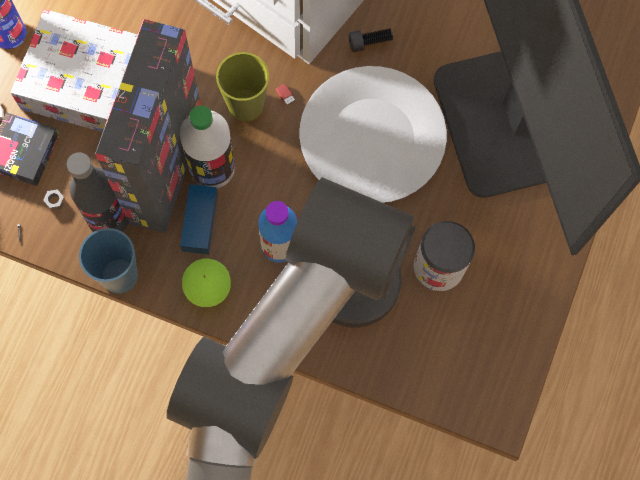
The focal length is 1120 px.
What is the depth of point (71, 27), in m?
1.655
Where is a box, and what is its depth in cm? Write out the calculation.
Location: (25, 148)
Edge pixels: (14, 178), (33, 121)
Apparent size = sqrt((33 - 14)^2 + (178 - 121)^2) = 60 px
Physical size ≈ 9.1 cm
Depth = focal length * physical size / apparent size = 1120 * 9.1 / 60 = 169.9 cm
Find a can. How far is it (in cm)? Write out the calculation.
Location: (443, 255)
Edge pixels: (420, 244), (466, 267)
Apparent size = sqrt((466 - 420)^2 + (267 - 244)^2) = 51 px
Physical size ≈ 7.0 cm
Depth = focal length * physical size / apparent size = 1120 * 7.0 / 51 = 153.7 cm
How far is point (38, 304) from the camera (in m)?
2.267
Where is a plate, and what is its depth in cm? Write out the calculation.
Location: (373, 132)
Edge pixels: (306, 106), (442, 155)
Apparent size = sqrt((442 - 306)^2 + (155 - 106)^2) = 145 px
Physical size ≈ 21.7 cm
Depth = focal length * physical size / apparent size = 1120 * 21.7 / 145 = 167.6 cm
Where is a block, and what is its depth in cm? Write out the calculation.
Location: (199, 219)
Edge pixels: (194, 252), (203, 186)
Apparent size = sqrt((203 - 194)^2 + (252 - 186)^2) = 67 px
Physical size ≈ 9.7 cm
Depth = focal length * physical size / apparent size = 1120 * 9.7 / 67 = 162.1 cm
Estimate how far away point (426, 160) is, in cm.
165.5
